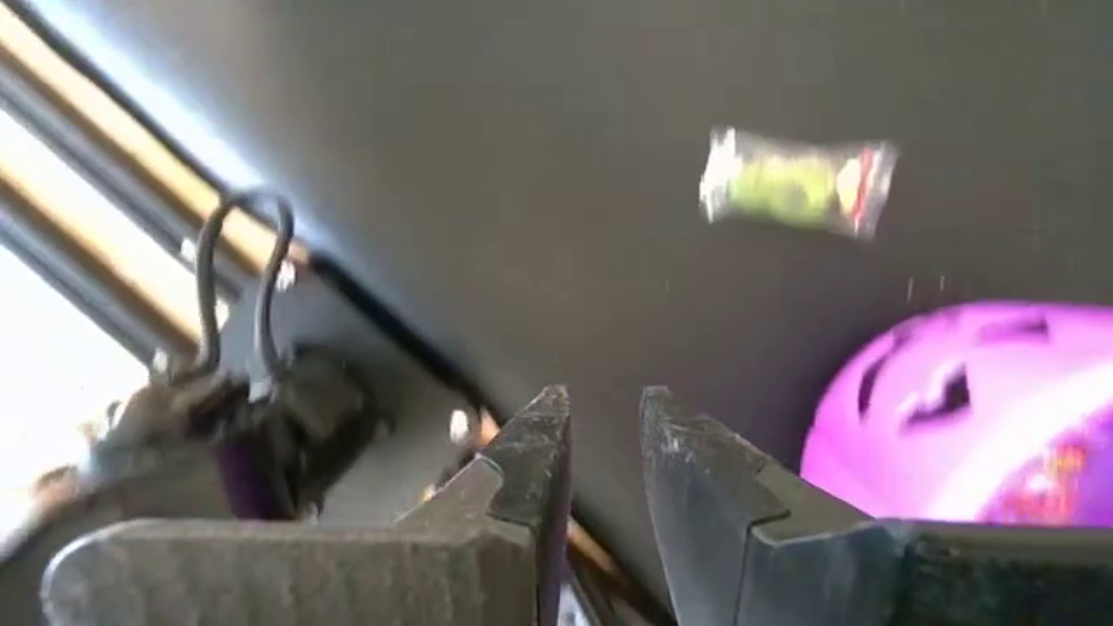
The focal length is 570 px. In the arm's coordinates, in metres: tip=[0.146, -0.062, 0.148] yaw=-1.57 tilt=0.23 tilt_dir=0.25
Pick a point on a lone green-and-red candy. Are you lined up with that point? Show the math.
Lone green-and-red candy: at (797, 183)
Spot straight below the gripper: (602, 313)
Offset right in the image: about 0.088 m
Offset up in the image: about 0.060 m
Image right, in the arm's axes = (cos(yaw), sin(yaw)) = (cos(-1.57), sin(-1.57)) = (0.001, -1.000)
Image up, in the arm's axes = (-sin(yaw), cos(yaw)) = (1.000, 0.001)
Move = offset right * image right + offset up * image up = 0.088 * (0.001, -1.000) + 0.060 * (1.000, 0.001) = (0.060, -0.088) m
Goal = tip + move = (0.146, -0.062) + (0.060, -0.088) = (0.206, -0.150) m
Length of the move = sqrt(0.060^2 + (-0.088)^2) = 0.107 m
Lined up (within 0.02 m)? 0.107 >= 0.02, so no
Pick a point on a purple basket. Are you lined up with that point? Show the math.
Purple basket: at (976, 409)
Spot straight below the gripper: (602, 313)
Offset right in the image: about 0.102 m
Offset up in the image: about -0.013 m
Image right, in the arm's axes = (cos(yaw), sin(yaw)) = (cos(-1.57), sin(-1.57)) = (0.001, -1.000)
Image up, in the arm's axes = (-sin(yaw), cos(yaw)) = (1.000, 0.001)
Move = offset right * image right + offset up * image up = 0.102 * (0.001, -1.000) + (-0.013) * (1.000, 0.001) = (-0.013, -0.102) m
Goal = tip + move = (0.146, -0.062) + (-0.013, -0.102) = (0.133, -0.164) m
Length of the move = sqrt((-0.013)^2 + (-0.102)^2) = 0.103 m
Lined up (within 0.02 m)? 0.103 >= 0.02, so no
